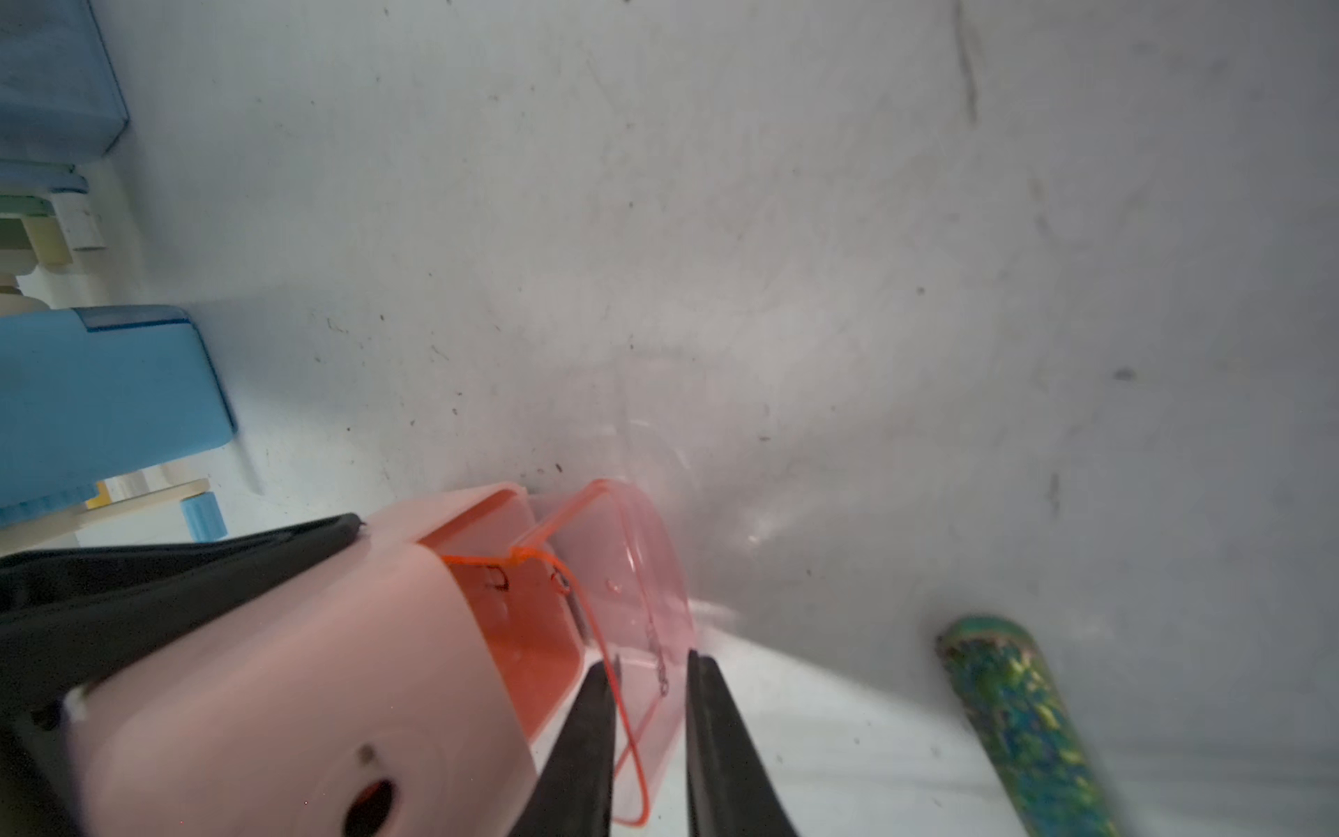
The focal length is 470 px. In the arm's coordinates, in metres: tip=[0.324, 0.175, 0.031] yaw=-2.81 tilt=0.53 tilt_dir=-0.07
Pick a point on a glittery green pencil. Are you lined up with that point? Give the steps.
Glittery green pencil: pixel (992, 660)
Spot straight below the gripper: (691, 629)
Error right in the image: about 0.056 m
Error up in the image: about 0.018 m (measured parallel to the ground, though from here the point appears below the landing spot)
Image right, in the arm's axes = (cos(yaw), sin(yaw)) = (cos(-2.81), sin(-2.81)) = (-0.946, -0.326)
Image up, in the arm's axes = (-sin(yaw), cos(yaw)) = (0.326, -0.946)
Move = error right * image right + error up * image up = 0.056 * (-0.946, -0.326) + 0.018 * (0.326, -0.946) = (-0.047, -0.035) m
Target = tip + move = (0.324, 0.175) + (-0.047, -0.035) = (0.277, 0.140) m
Length of the move = sqrt((-0.047)^2 + (-0.035)^2) = 0.059 m
Lined up (within 0.02 m)? 0.059 >= 0.02, so no
